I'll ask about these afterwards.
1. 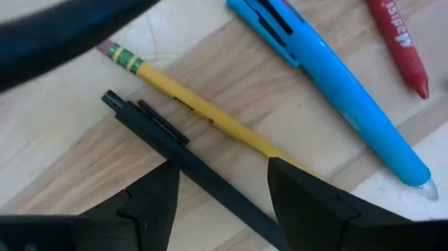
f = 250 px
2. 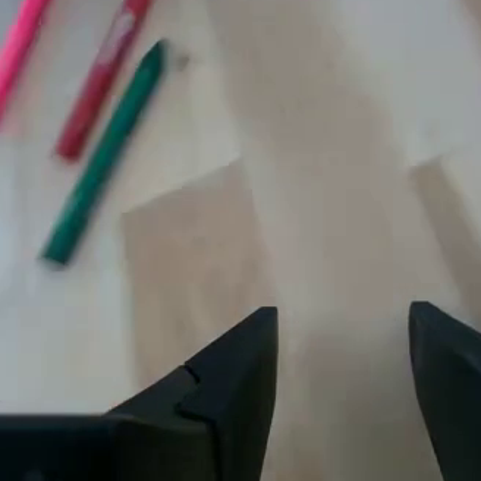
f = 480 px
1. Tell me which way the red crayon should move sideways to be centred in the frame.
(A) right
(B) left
A
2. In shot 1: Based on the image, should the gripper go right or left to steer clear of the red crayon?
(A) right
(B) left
B
